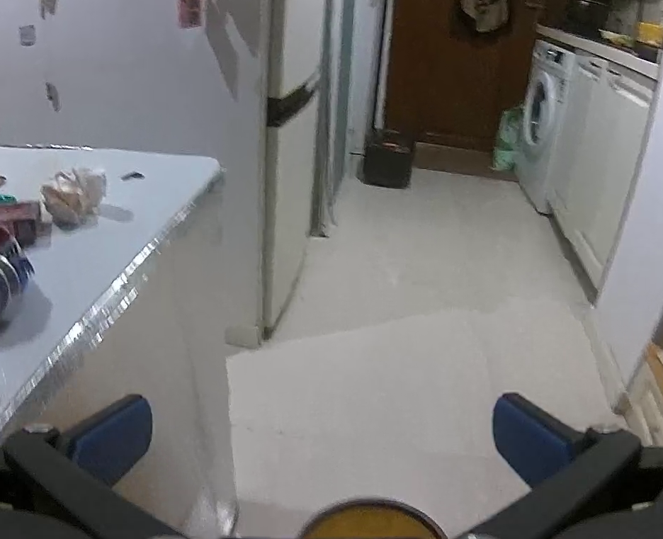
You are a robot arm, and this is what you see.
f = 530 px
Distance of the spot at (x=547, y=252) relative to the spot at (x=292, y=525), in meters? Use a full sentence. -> Between the spot at (x=292, y=525) and the spot at (x=547, y=252), the distance is 1.657m.
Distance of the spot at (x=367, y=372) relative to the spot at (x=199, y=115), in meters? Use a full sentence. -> Between the spot at (x=199, y=115) and the spot at (x=367, y=372), the distance is 0.825m.
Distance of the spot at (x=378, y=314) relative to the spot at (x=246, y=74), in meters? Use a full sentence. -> Between the spot at (x=246, y=74) and the spot at (x=378, y=314), the distance is 0.894m.
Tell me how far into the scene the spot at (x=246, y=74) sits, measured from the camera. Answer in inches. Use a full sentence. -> The spot at (x=246, y=74) has a depth from the camera of 44.6in.
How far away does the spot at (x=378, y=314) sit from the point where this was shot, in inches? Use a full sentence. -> The camera is separated from the spot at (x=378, y=314) by 67.3in.
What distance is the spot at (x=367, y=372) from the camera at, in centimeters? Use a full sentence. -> The spot at (x=367, y=372) is at a depth of 146.8cm.
